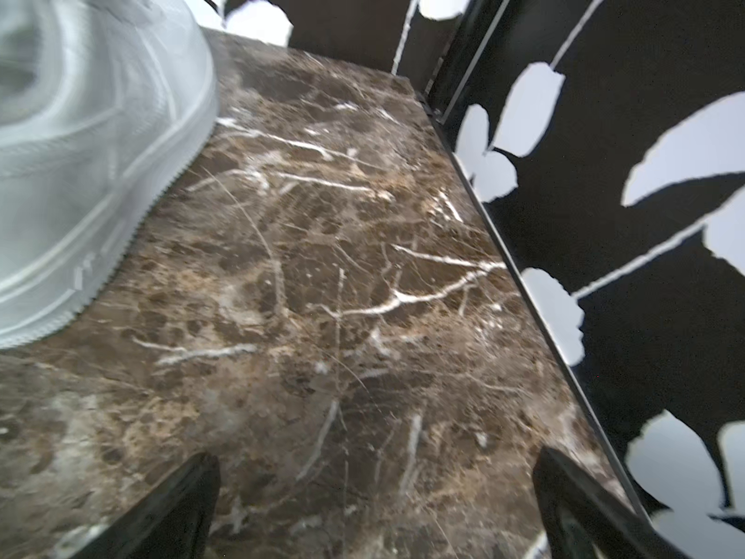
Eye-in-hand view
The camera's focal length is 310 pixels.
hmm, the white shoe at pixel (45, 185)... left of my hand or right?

Left

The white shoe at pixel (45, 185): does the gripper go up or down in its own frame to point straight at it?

Up

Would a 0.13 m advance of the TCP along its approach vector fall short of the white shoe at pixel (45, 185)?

No

